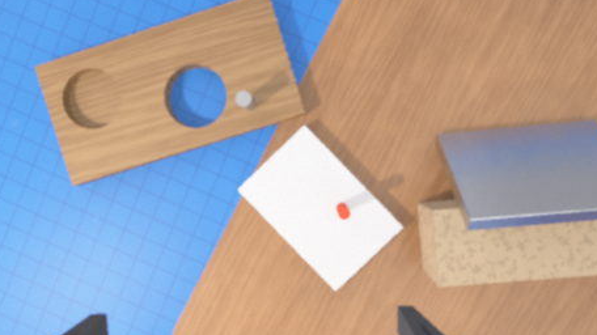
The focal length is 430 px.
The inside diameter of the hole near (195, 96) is 4 cm.
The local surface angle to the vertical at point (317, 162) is 90°.
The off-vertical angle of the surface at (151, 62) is 90°.
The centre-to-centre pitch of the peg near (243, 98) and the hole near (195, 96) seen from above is 4 cm.
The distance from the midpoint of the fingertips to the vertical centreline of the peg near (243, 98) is 8 cm.
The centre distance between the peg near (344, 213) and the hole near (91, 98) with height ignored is 18 cm.
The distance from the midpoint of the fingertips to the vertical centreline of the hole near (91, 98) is 15 cm.
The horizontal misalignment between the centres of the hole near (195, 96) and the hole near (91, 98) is 7 cm.
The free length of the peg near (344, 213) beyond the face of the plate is 3 cm.
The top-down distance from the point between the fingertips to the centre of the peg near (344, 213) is 3 cm.
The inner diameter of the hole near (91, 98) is 4 cm.
